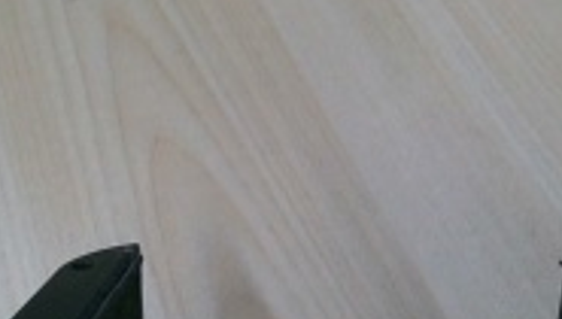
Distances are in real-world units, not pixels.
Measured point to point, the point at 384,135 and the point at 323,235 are 1 inch apart.
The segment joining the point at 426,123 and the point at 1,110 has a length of 4 inches.
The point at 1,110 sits 7 inches from the camera.
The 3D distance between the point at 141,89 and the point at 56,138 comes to 1 inch.
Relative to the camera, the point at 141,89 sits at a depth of 7 inches.
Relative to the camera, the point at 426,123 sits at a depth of 6 inches.
